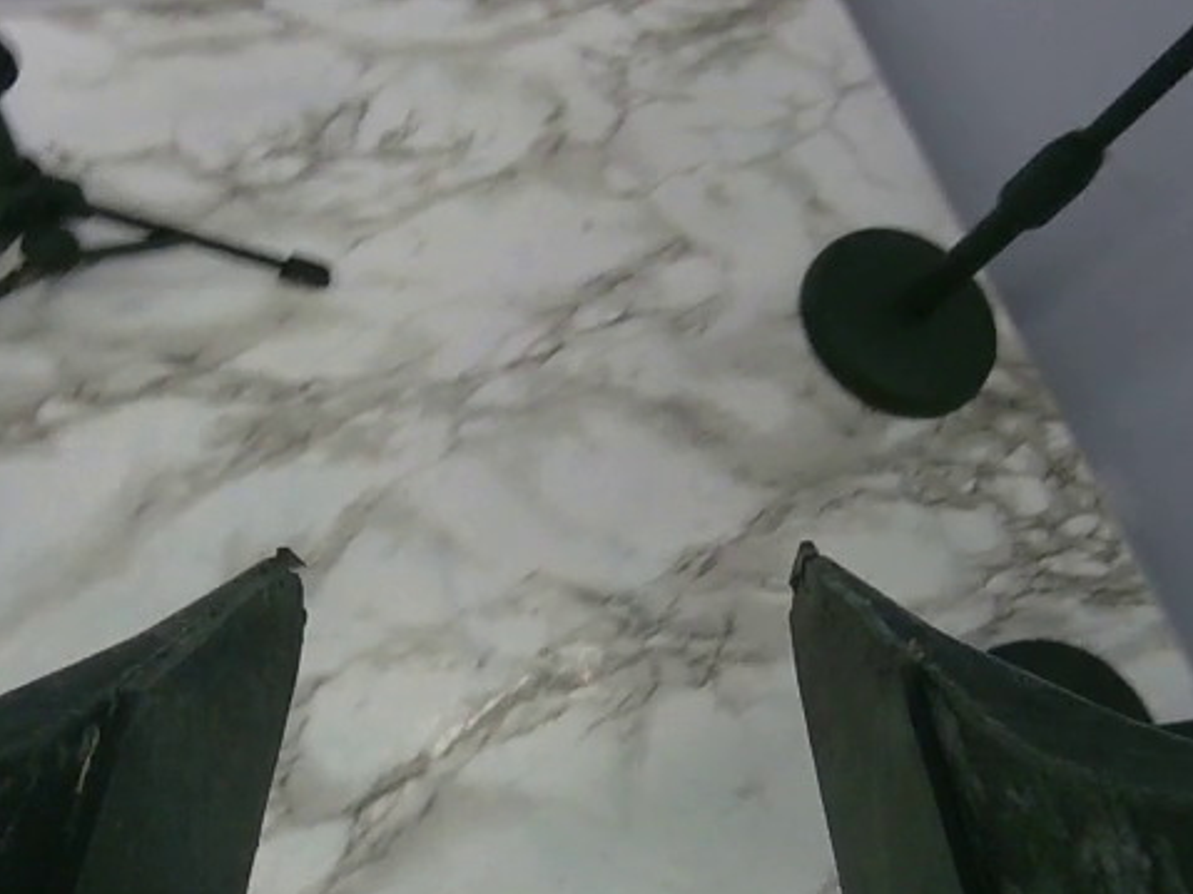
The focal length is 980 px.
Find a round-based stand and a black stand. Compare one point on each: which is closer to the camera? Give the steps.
Round-based stand: pixel (917, 367), depth ~ 50.2 cm
Black stand: pixel (26, 210), depth ~ 36.1 cm
Compare the depths: 36.1 < 50.2
Answer: black stand
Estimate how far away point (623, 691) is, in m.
0.415
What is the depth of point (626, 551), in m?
0.439
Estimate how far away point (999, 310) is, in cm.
55.0
